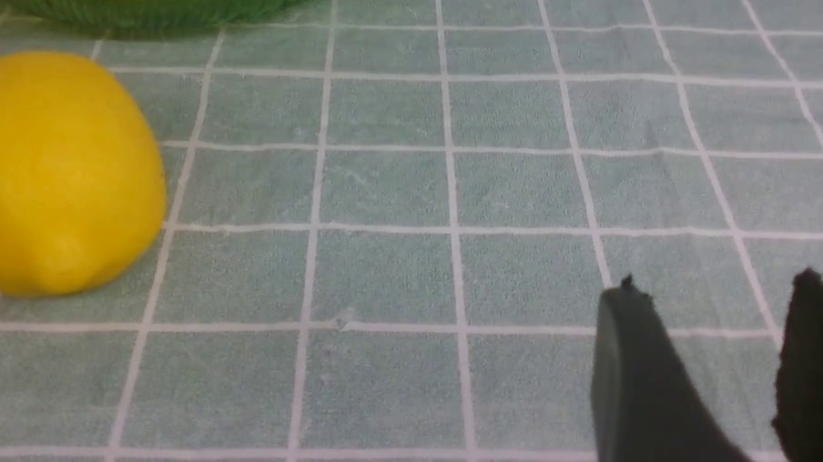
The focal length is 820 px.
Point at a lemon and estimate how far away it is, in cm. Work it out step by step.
Position in the image: (40, 165)
Opposite edges: (19, 52), (67, 293)
Size in pixels = sqrt((67 - 19)^2 + (293 - 52)^2) = 246 px
Real size: about 7.6 cm
Depth = focal length * real size / size in pixels = 820 * 7.6 / 246 = 25.3 cm
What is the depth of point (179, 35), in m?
0.361
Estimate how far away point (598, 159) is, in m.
0.311
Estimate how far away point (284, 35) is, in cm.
36.5
